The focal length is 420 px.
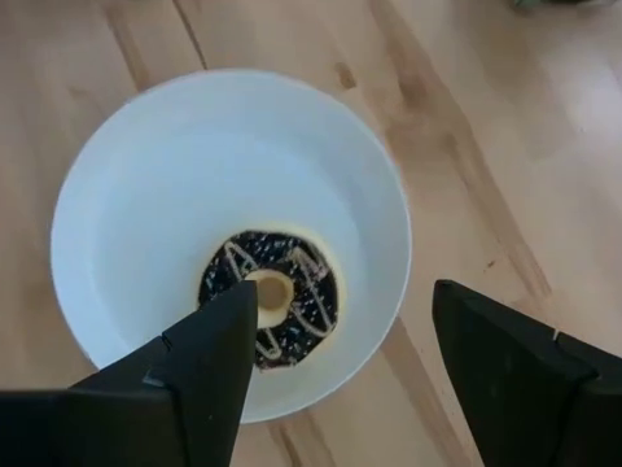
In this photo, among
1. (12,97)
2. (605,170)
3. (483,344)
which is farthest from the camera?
(605,170)

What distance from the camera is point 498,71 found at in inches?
11.27

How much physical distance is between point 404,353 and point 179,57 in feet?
0.75

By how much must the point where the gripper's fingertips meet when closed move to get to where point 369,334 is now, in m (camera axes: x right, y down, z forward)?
(0.021, 0.038, 0.124)

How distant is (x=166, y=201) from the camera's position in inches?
9.67

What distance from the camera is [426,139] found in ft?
0.90

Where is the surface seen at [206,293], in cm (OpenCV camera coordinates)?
(-5.3, 3.0, 21.3)

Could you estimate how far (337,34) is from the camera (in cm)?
27.8

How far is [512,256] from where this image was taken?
267mm

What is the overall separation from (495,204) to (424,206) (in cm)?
4.8

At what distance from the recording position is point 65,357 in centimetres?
23.2

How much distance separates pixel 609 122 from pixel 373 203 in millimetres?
188

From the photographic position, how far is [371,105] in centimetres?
27.3

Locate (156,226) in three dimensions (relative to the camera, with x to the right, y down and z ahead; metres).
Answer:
(-0.089, -0.004, 0.243)

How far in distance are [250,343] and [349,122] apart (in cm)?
18.1

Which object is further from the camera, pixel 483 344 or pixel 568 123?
pixel 568 123

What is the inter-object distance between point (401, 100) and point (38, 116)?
22.4 centimetres

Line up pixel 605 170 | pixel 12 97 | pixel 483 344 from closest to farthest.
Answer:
1. pixel 483 344
2. pixel 12 97
3. pixel 605 170

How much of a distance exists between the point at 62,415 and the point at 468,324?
7.5cm

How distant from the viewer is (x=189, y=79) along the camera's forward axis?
0.24m

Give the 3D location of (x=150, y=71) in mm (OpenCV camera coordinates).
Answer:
(-99, -100, 260)

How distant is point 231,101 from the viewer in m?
0.25

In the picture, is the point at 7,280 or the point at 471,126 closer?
the point at 7,280

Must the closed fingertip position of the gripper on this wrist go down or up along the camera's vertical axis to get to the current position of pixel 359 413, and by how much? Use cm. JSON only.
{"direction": "down", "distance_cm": 8.6}

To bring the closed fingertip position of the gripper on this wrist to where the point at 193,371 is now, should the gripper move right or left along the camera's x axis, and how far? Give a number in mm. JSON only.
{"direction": "left", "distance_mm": 29}

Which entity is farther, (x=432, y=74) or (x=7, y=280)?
(x=432, y=74)

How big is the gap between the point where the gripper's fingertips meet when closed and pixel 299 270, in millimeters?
111
